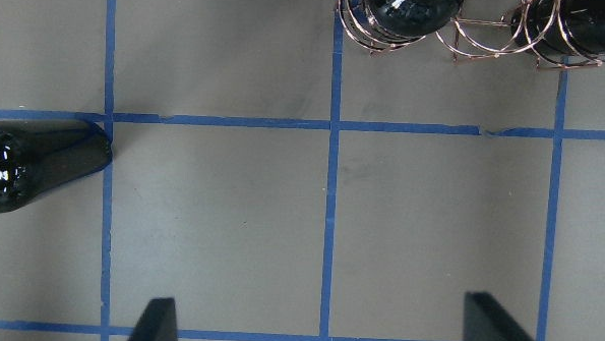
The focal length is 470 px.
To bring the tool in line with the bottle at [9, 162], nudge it left.
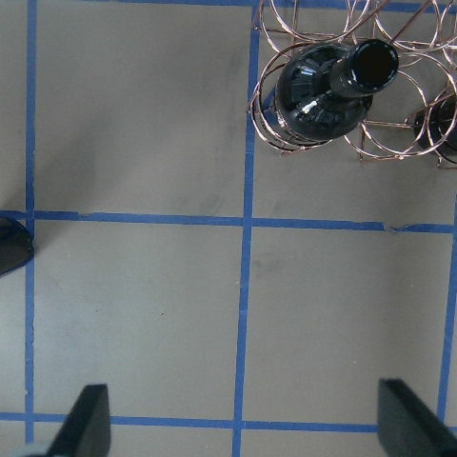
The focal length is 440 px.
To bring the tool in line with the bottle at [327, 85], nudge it right.
